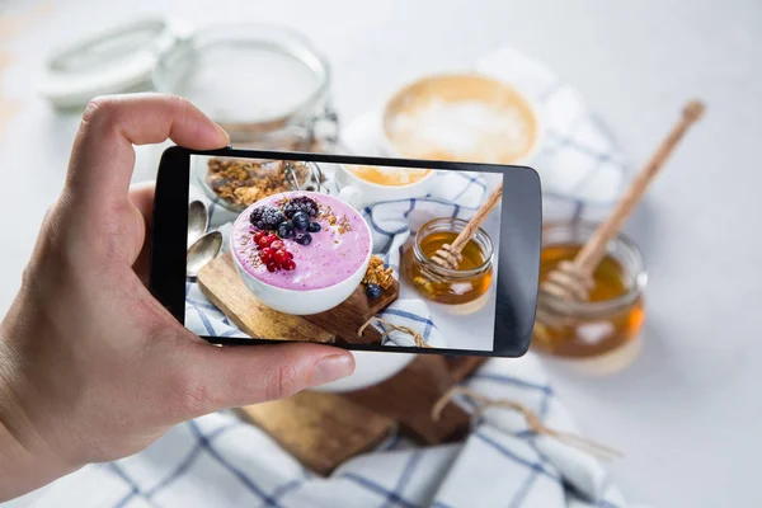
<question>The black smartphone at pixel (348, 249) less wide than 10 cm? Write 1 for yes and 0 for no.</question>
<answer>1</answer>
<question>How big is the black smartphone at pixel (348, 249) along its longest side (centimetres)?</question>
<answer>15.7</answer>
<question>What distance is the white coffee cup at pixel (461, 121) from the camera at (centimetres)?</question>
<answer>73.9</answer>
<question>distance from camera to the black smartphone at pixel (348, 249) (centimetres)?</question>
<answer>55.1</answer>
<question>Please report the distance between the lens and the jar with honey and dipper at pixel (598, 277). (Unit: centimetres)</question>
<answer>69.7</answer>
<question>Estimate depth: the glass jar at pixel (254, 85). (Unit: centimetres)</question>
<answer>73.8</answer>
